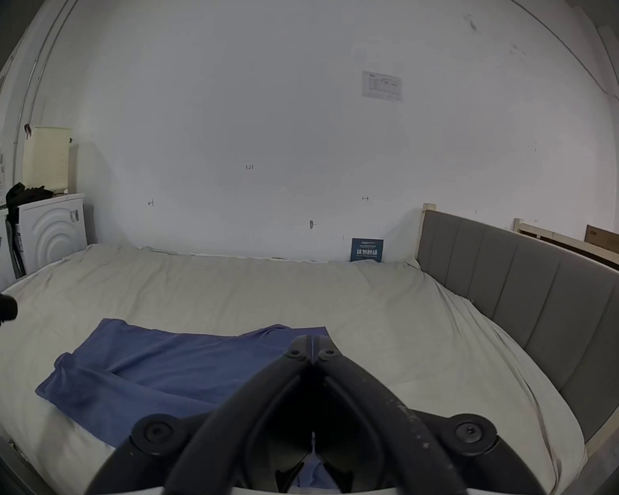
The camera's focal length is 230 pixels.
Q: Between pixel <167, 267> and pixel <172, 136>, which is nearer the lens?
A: Pixel <167, 267> is closer to the camera.
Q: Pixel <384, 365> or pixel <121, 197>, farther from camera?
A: Pixel <121, 197>.
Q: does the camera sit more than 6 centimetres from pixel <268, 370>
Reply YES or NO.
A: YES.
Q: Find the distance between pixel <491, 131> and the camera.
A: Around 98.9 centimetres.
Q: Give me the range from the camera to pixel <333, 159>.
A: That's 107.0 centimetres.
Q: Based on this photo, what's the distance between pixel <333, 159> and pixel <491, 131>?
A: ~107.8 centimetres
